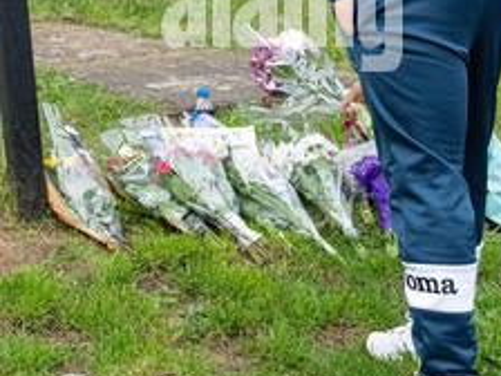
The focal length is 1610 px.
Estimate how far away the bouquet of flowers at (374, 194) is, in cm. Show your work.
Endpoints: (357, 160), (391, 228)
Actual span ≈ 25.9 cm
Apparent span = √((391 - 357)² + (228 - 160)²) = 76 px
Distance = focal length × actual span / apparent span = 1610 × 25.9 / 76 = 548.7 cm
